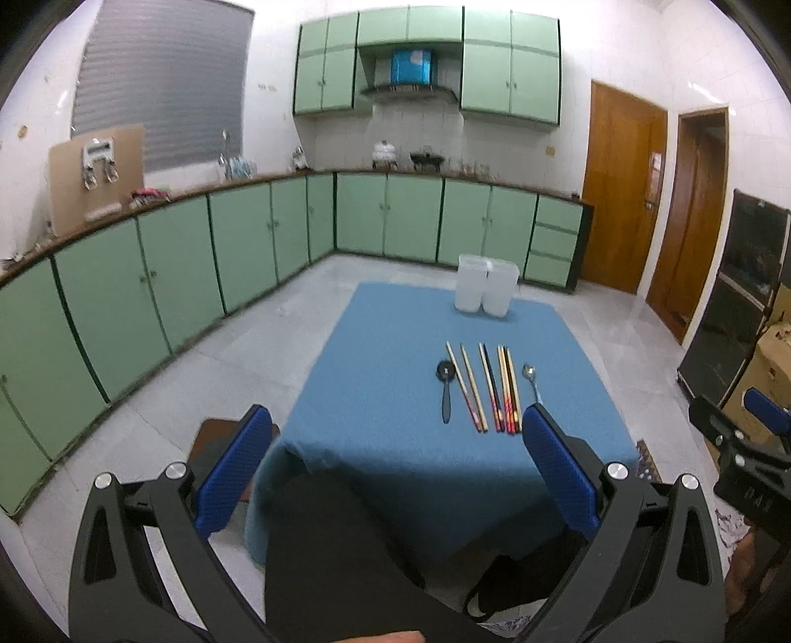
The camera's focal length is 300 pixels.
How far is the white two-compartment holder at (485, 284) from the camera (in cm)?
74.0
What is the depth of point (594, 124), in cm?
185.5
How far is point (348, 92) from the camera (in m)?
2.016
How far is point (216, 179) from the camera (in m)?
1.718
